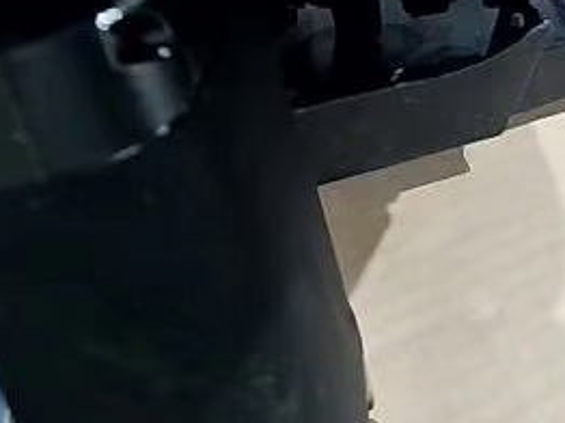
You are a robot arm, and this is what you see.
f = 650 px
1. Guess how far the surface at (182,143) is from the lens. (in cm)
5.5cm
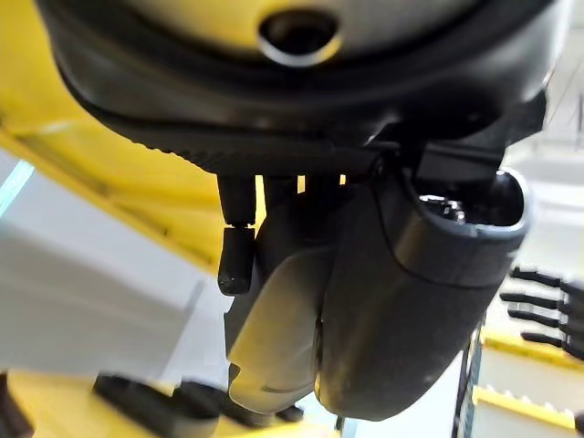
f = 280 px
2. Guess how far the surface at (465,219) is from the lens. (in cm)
6.0cm
